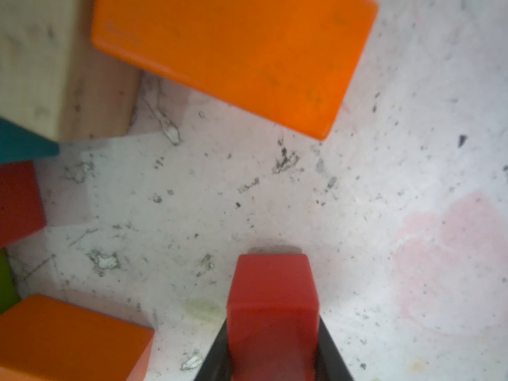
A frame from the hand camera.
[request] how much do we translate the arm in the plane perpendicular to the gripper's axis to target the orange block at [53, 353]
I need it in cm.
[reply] left 8.6 cm, down 0.3 cm
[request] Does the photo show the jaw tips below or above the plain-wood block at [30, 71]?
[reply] below
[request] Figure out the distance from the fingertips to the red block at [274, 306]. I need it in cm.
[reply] about 3.1 cm
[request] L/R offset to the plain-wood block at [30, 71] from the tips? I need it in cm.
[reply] left 5.7 cm
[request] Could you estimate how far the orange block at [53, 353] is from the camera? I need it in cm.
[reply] about 8.9 cm
